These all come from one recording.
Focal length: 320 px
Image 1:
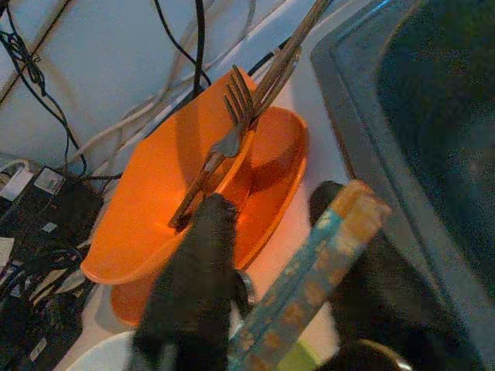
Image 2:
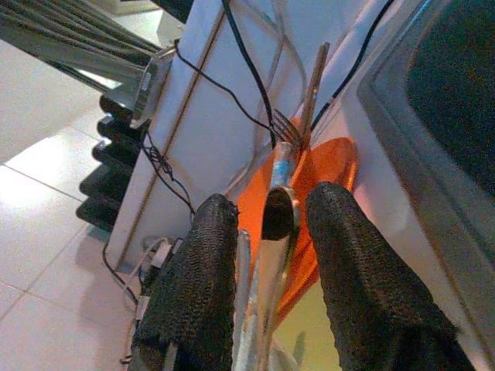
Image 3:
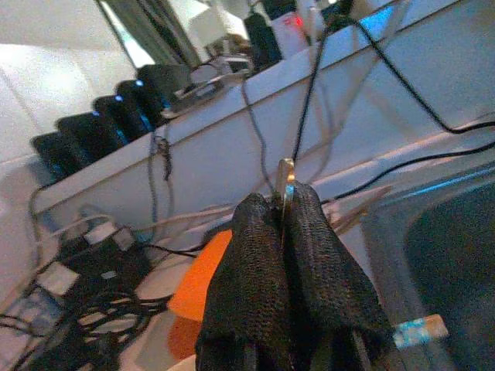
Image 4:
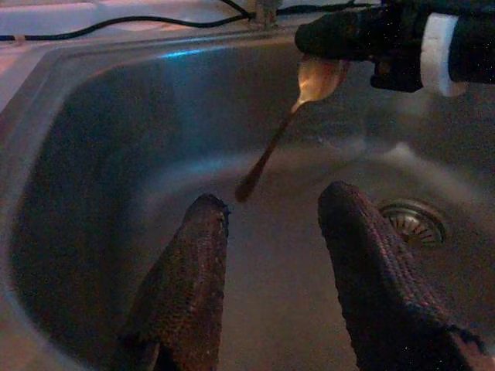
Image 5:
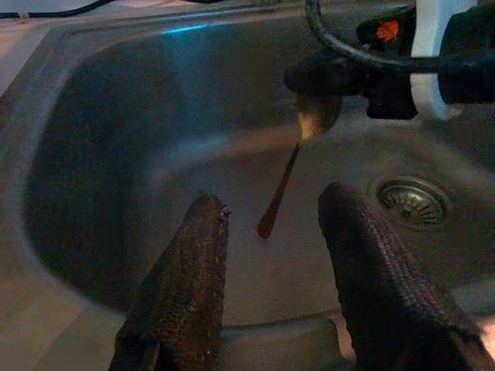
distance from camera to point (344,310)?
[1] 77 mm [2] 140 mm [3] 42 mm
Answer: 1
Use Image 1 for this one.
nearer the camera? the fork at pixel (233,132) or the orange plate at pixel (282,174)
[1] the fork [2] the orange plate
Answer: 1
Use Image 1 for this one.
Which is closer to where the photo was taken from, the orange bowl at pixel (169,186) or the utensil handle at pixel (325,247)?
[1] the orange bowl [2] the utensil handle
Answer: 2
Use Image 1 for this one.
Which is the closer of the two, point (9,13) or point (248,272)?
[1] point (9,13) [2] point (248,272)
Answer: 2
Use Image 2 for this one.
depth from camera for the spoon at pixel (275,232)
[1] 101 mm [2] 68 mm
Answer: 1
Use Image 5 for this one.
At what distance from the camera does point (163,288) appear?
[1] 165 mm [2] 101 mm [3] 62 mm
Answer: 3
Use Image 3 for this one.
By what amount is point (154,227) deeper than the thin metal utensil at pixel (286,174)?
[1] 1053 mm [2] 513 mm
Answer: 2
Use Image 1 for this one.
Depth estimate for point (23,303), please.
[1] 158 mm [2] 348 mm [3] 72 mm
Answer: 2
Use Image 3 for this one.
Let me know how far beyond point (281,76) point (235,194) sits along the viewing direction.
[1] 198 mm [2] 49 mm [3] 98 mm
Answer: 3
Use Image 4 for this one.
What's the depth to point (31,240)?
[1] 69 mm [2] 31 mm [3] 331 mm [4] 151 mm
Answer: 4
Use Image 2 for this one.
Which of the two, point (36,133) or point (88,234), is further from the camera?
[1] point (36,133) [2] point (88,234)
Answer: 1
